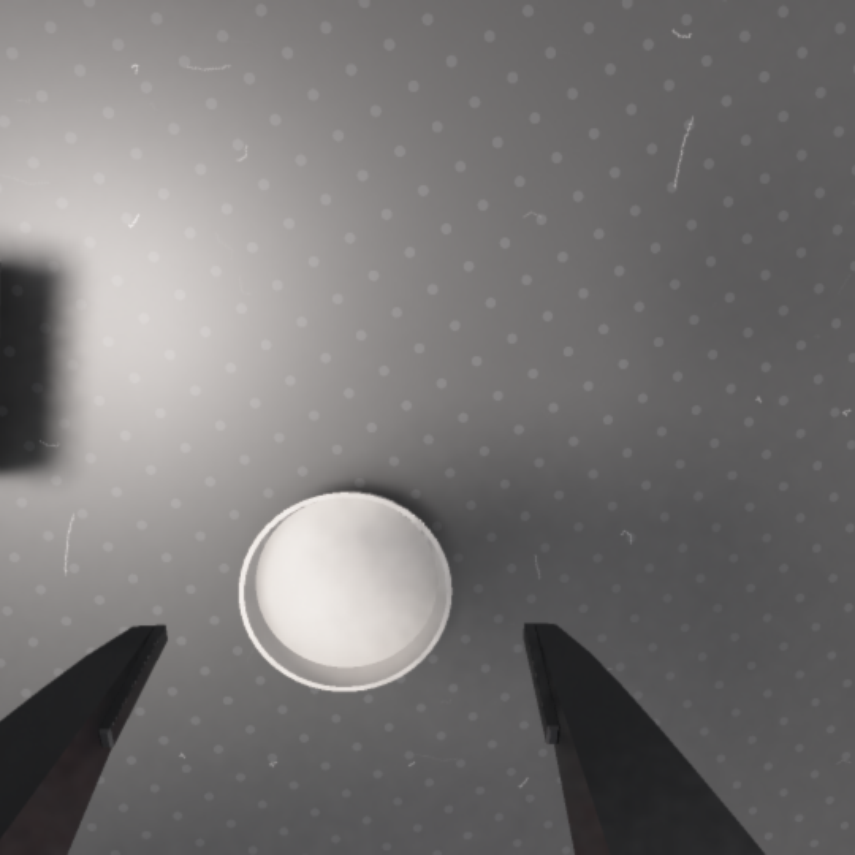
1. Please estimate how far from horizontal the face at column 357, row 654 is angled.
around 0°
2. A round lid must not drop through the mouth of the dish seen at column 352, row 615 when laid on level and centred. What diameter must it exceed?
around 6.6 cm
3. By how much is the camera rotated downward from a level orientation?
around 78°
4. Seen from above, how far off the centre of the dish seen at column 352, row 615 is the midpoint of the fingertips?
around 2.8 cm
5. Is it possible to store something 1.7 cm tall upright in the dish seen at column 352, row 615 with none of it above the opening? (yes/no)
no
